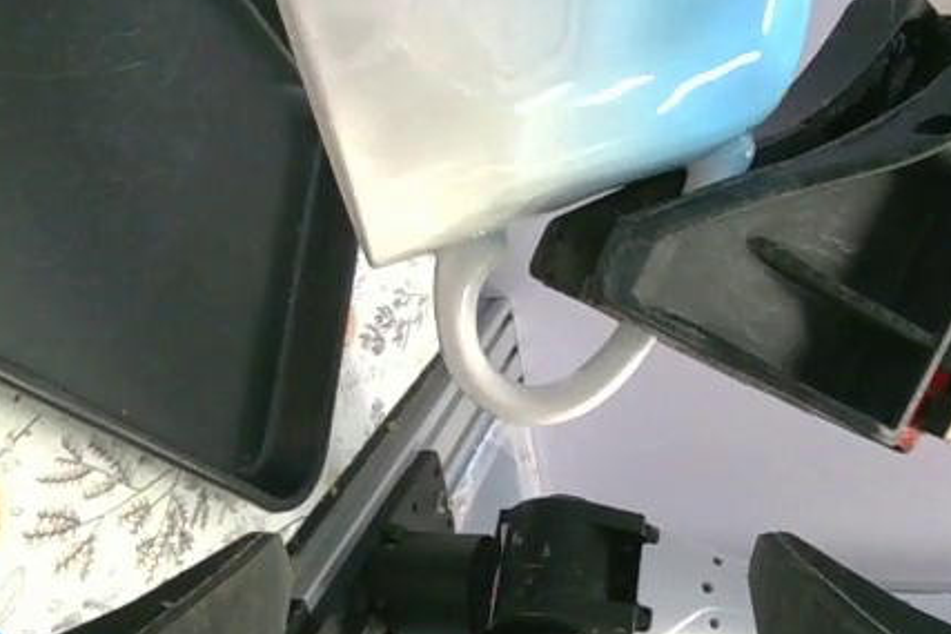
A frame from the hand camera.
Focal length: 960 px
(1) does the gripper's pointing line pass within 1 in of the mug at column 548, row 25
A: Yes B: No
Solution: B: No
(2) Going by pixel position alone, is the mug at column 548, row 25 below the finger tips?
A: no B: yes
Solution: A: no
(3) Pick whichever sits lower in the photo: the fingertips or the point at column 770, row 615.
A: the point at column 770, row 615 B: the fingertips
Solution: A: the point at column 770, row 615
